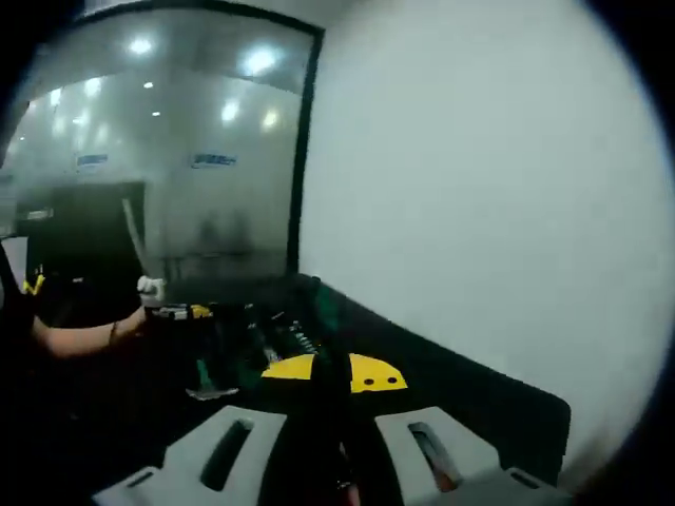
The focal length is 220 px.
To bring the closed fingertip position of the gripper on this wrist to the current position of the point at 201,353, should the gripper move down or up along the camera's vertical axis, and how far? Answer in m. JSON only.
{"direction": "down", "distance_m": 0.139}

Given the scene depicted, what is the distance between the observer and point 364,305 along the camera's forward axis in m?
0.78

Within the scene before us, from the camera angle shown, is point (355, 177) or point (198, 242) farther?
point (198, 242)

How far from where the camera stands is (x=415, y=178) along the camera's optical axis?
58.2 cm

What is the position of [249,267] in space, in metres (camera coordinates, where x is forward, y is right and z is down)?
(1.064, -0.434, 0.077)

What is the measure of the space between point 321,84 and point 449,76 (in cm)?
75.4

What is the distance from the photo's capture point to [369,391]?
0.07 m

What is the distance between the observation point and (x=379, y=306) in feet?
2.36

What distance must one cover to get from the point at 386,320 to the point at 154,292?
0.65 m

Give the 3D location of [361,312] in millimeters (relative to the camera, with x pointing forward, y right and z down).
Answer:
(694, 82, 194)

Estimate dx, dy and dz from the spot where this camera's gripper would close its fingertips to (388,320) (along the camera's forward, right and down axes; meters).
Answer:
(0.523, 0.152, 0.157)

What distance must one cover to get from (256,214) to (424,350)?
92.2 centimetres

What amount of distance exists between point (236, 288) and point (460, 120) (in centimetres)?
87.7

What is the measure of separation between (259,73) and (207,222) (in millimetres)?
802

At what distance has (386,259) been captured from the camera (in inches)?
27.12

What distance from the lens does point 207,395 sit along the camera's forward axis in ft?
0.80

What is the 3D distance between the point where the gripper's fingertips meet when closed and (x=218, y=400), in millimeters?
276

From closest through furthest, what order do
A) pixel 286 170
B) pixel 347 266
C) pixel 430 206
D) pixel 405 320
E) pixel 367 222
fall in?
pixel 430 206 → pixel 405 320 → pixel 367 222 → pixel 347 266 → pixel 286 170

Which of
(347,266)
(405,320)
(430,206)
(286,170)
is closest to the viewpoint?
(430,206)

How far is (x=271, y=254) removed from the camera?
3.700 feet

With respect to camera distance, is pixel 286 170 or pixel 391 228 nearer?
pixel 391 228

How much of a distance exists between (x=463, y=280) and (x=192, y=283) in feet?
2.88

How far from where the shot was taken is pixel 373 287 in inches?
29.14

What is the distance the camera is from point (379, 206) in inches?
27.64

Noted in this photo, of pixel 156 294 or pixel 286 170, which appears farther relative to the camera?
pixel 286 170

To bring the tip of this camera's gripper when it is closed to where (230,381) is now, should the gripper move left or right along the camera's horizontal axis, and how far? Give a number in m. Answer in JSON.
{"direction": "left", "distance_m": 0.184}

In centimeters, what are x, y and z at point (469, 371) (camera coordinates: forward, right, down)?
(38.4, 30.3, 27.1)
